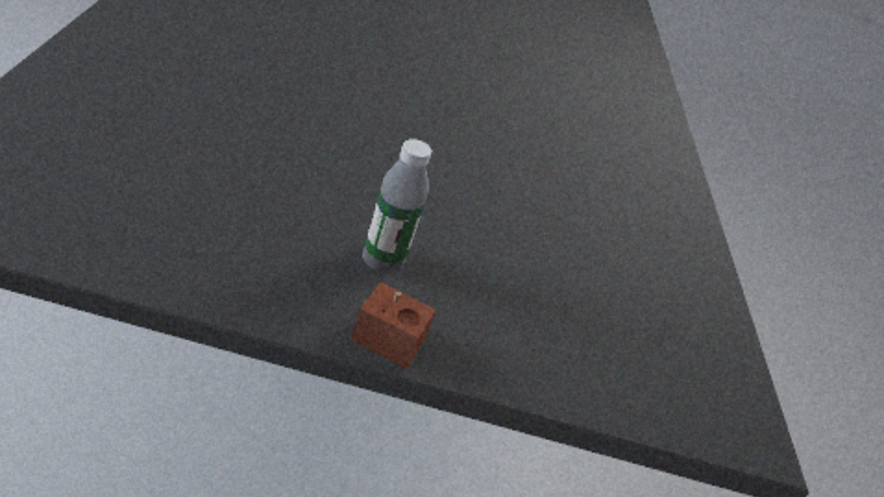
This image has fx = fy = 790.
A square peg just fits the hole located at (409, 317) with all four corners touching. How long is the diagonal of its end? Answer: About 23 mm.
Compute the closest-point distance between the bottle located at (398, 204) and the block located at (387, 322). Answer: About 64 mm.
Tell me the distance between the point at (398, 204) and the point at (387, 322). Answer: About 129 mm.
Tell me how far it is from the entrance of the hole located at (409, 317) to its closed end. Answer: About 5 mm.
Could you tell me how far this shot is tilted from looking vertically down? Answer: About 52°.
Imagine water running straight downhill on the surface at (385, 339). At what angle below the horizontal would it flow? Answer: About 90°.
